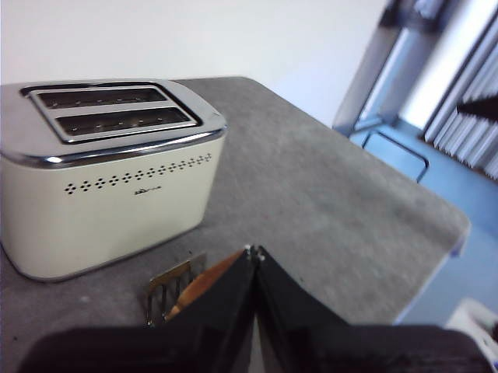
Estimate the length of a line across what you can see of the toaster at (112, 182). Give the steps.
Physical size ≈ 22.3 cm
Edge pixels: (111, 80), (114, 259)
Apparent size = √((114 - 111)² + (259 - 80)²) = 179 px
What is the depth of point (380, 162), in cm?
91.7
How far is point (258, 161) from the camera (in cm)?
75.2
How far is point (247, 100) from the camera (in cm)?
99.3
